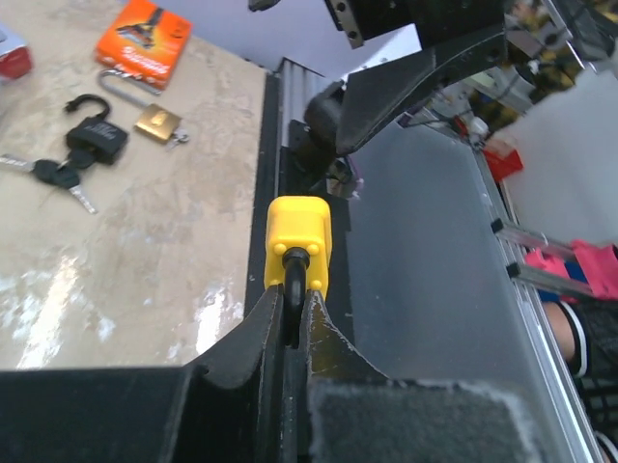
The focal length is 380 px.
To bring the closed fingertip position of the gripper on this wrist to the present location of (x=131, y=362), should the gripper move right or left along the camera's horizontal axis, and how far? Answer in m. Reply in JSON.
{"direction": "left", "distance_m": 0.170}

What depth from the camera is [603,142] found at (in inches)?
89.49

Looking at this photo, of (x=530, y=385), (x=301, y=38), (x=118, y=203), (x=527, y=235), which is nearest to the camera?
(x=118, y=203)

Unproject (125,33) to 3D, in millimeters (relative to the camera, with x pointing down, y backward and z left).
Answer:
(-307, -567, 290)

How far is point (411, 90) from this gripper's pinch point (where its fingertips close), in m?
0.151

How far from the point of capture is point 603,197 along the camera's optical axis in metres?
2.173

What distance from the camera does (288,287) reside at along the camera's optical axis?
0.134 m

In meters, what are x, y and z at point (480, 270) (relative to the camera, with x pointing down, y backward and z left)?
(0.070, -0.726, -0.320)

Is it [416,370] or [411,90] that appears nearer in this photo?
[411,90]

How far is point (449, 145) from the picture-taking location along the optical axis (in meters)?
0.949

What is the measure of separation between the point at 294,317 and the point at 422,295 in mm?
520

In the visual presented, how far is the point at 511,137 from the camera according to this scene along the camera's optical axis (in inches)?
115.33

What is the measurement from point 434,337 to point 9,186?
57.3 centimetres

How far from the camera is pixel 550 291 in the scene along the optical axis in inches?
31.97

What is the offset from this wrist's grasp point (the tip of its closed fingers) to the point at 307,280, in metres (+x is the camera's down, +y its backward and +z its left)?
(-0.006, -0.004, -0.005)

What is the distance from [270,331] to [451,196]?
79.0cm

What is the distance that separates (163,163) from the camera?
1.656 ft

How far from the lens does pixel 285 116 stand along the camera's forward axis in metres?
0.686

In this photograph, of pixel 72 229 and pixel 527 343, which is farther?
pixel 527 343

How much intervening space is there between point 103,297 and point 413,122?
0.746m

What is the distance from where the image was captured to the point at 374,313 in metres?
0.537

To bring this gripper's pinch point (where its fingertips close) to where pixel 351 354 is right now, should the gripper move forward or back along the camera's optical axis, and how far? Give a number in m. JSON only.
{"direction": "back", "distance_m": 0.063}

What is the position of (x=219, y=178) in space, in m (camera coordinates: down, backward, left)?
(-0.080, -0.539, 0.137)

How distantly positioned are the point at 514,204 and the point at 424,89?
2.865 m

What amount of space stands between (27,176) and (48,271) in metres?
0.119

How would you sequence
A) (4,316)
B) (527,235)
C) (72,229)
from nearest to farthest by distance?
(4,316) → (72,229) → (527,235)

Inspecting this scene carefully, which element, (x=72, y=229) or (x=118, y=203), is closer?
(x=72, y=229)
